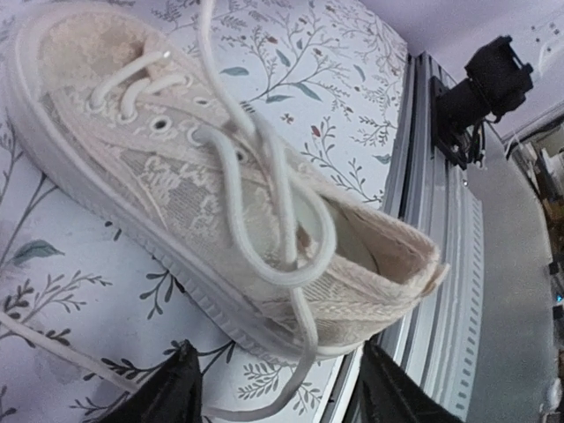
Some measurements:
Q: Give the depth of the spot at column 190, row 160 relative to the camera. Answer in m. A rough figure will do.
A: 0.10 m
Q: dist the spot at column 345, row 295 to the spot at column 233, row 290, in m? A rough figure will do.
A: 0.04 m
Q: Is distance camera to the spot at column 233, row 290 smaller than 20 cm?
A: yes
